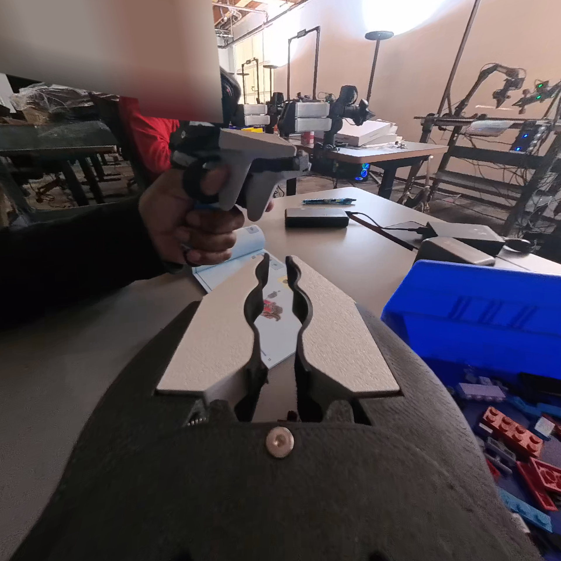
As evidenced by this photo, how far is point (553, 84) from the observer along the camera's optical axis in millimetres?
2338

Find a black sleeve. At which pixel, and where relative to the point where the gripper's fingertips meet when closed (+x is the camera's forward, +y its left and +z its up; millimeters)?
[69,258], offset (96, 221, 9)

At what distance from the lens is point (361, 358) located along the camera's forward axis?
0.074 metres

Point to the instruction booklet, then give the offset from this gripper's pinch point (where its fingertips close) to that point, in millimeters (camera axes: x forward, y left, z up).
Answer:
(274, 330), offset (109, 5, -71)

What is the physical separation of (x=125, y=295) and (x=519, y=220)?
319.8cm

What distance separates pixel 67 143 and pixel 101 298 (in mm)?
1535

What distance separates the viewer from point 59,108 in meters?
1.127

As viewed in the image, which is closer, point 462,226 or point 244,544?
point 244,544

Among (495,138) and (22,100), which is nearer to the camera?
(22,100)

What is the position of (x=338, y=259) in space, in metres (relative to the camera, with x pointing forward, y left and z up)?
(0.388, -0.096, 0.035)

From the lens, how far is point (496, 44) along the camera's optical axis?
8.497 feet

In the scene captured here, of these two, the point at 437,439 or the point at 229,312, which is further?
the point at 229,312

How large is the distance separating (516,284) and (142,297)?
0.386 meters

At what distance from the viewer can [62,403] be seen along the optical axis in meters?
0.198

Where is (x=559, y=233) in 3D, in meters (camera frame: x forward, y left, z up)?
(1.895, -2.248, 0.378)

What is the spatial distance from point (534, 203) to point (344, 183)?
2432 millimetres

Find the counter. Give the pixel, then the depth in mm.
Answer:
[349,267], 369 mm

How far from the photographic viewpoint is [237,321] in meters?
0.086

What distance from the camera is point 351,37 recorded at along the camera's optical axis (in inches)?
157.80

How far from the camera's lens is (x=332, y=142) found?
1.231 meters
